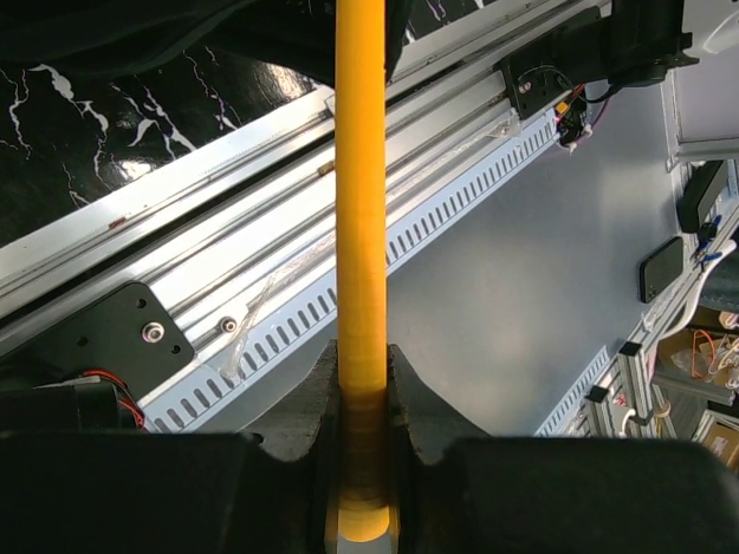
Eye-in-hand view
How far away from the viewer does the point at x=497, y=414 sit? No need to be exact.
22 inches
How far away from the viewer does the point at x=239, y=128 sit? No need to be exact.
13 inches
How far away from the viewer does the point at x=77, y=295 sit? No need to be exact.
11 inches
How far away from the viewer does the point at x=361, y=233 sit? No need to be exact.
4 inches
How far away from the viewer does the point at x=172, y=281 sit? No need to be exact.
13 inches
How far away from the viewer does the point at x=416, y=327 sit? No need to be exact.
18 inches
